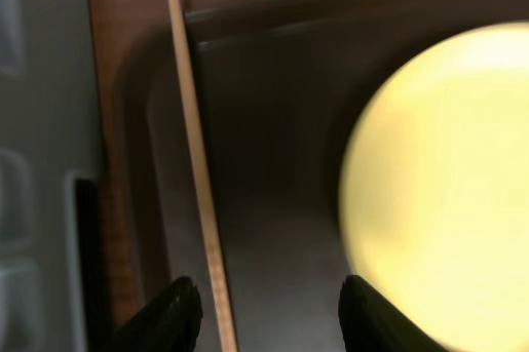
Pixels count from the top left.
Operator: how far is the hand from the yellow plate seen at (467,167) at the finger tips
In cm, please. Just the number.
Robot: 15.3
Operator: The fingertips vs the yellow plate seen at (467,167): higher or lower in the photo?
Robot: lower
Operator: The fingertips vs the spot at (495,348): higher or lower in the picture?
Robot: higher
